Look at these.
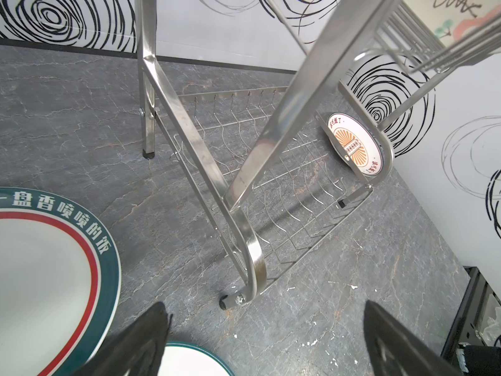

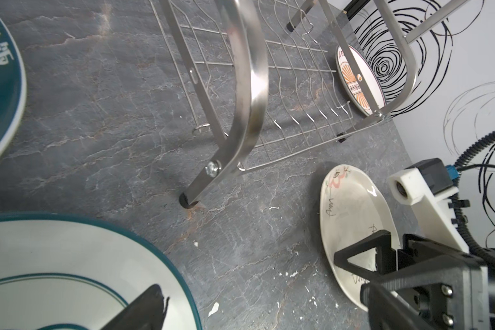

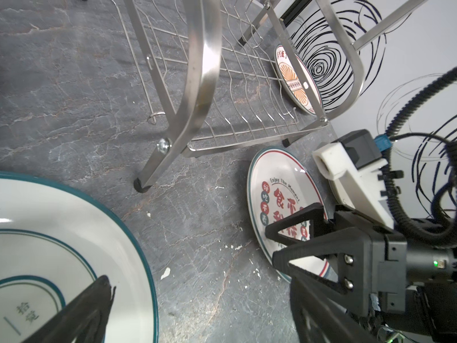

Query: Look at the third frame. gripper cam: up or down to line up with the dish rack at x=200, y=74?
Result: up
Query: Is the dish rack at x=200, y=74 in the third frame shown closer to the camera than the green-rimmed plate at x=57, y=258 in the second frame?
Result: yes
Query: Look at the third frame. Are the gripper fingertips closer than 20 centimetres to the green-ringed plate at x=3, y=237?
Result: yes
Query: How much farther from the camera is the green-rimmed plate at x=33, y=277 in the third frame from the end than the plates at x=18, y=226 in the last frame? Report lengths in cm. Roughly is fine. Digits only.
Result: 7
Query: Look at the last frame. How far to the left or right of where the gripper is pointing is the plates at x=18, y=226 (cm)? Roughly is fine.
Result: left 12
